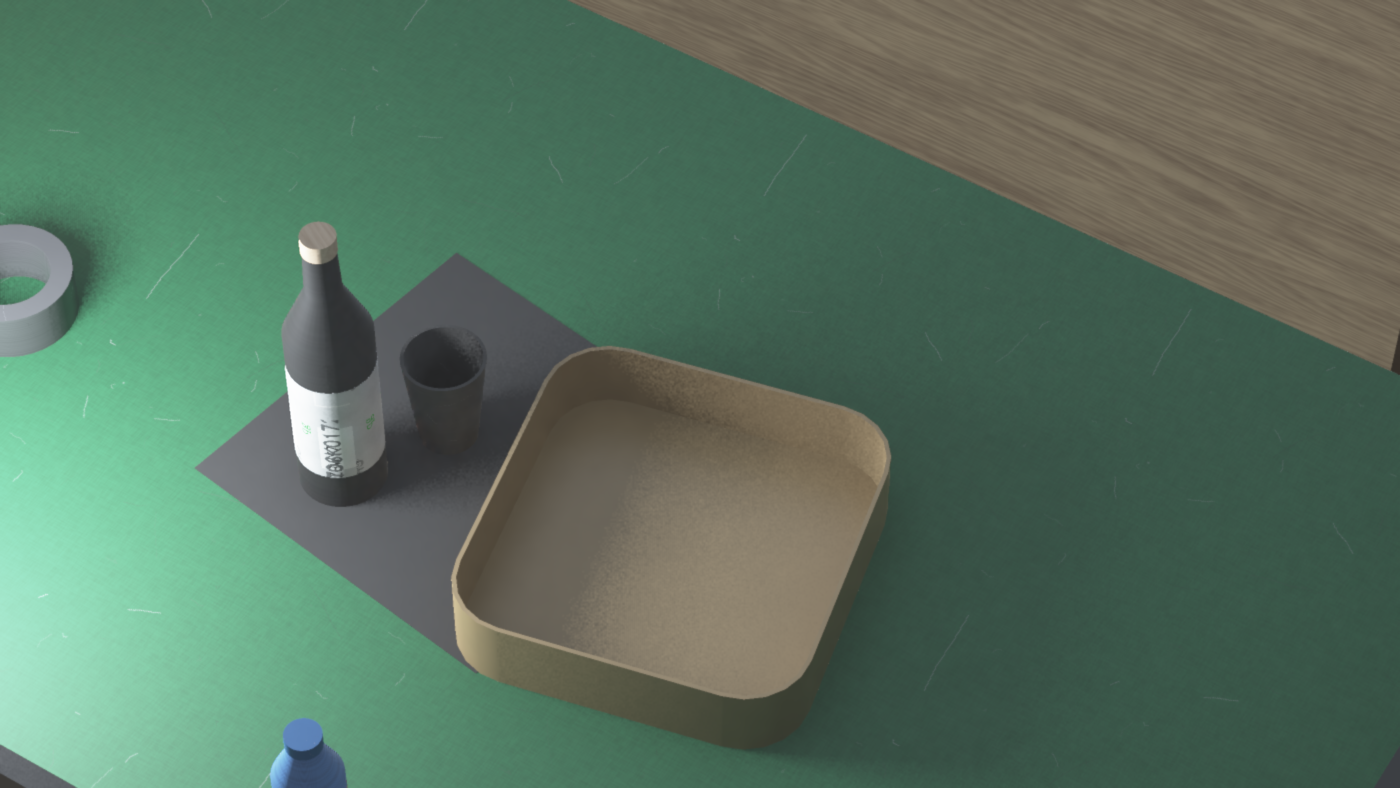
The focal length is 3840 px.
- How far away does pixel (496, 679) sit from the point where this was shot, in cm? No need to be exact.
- About 314 centimetres.
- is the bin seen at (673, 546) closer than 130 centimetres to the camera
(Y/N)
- N
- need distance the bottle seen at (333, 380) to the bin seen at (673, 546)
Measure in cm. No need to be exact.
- The distance is about 32 centimetres.
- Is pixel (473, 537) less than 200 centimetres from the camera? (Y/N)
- N
